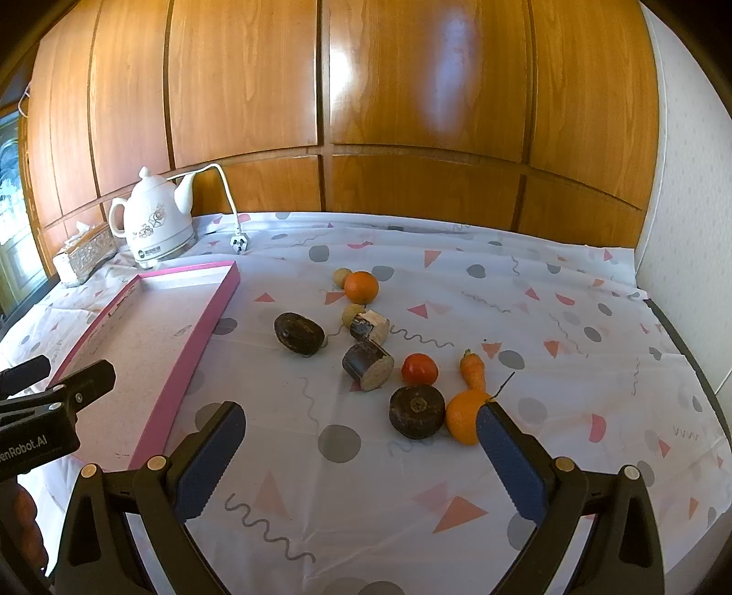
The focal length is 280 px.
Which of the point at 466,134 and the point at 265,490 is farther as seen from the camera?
the point at 466,134

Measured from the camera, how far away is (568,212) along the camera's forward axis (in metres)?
0.439

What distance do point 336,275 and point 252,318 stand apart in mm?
119

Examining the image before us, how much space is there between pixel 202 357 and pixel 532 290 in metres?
0.434

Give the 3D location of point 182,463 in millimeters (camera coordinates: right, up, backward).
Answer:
(-51, -42, -61)

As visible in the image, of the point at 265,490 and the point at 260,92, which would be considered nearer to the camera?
the point at 265,490

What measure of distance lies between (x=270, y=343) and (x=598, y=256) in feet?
2.023

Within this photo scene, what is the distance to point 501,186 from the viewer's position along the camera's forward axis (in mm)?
449

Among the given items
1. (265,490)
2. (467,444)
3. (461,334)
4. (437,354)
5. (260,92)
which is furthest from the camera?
(260,92)

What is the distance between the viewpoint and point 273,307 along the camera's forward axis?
1.039ft

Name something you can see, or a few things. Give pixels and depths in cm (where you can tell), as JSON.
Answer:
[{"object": "small carrot", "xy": [474, 370], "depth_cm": 22.7}, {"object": "white wall", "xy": [686, 229]}, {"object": "dark round fruit", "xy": [417, 411], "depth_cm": 18.7}, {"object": "dark oval fruit", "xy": [298, 334], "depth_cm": 24.3}, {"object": "red tomato", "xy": [420, 369], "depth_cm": 22.1}]

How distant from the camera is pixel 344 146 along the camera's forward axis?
45.7 cm

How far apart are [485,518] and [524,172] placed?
0.554 meters

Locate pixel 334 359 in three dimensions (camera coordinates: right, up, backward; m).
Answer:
(-0.024, -0.037, -0.255)

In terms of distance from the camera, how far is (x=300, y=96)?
39.3 centimetres

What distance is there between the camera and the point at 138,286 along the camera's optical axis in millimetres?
338

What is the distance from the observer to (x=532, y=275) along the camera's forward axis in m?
0.372

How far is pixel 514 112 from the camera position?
0.351m
